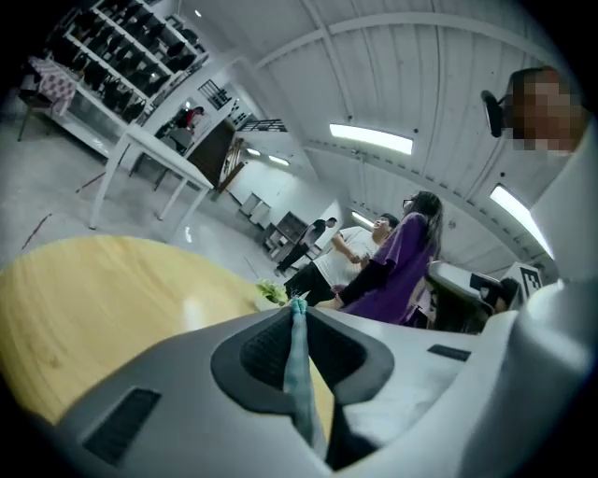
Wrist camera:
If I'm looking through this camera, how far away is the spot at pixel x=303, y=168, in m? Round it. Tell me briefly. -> Approximately 4.7 m.
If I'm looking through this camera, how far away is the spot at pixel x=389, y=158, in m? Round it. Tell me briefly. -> Approximately 2.0 m.
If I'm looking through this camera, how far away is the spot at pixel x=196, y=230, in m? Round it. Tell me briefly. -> Approximately 1.9 m.
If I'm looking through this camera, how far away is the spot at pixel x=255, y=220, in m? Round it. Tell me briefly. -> Approximately 4.5 m.
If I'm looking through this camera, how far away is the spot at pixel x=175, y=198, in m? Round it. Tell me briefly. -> Approximately 1.3 m.
